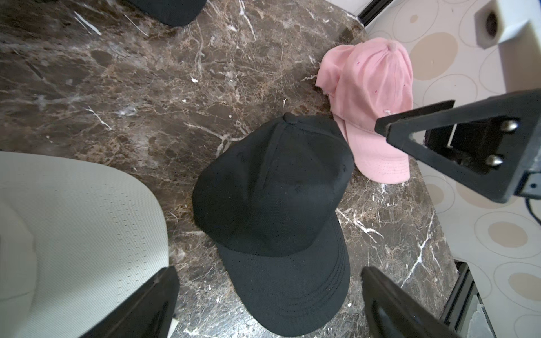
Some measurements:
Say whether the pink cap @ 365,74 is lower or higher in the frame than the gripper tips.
Higher.
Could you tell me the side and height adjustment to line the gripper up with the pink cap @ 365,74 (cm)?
15.9 cm to the right; 7.7 cm up.
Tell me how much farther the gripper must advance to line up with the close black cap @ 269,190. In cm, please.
7.0 cm.
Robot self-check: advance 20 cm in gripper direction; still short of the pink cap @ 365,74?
Yes.
